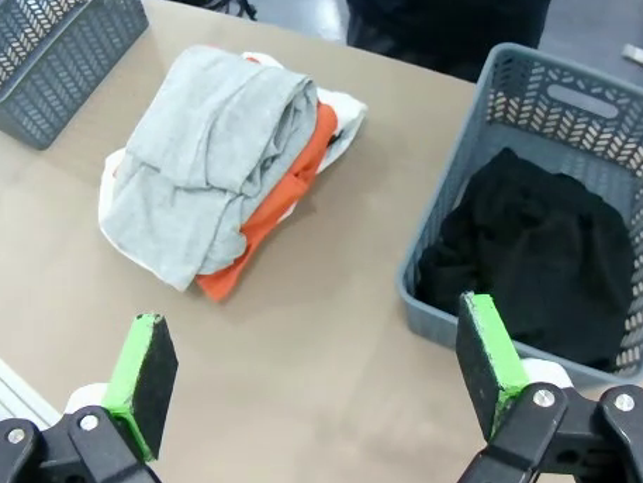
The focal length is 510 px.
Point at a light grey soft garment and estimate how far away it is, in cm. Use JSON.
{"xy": [227, 124], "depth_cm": 49.1}
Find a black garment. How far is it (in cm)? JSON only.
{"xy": [529, 240], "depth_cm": 46.3}
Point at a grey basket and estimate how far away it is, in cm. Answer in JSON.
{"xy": [35, 89], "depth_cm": 60.1}
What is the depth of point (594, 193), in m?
0.499
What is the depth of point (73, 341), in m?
0.520
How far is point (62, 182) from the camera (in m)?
0.634
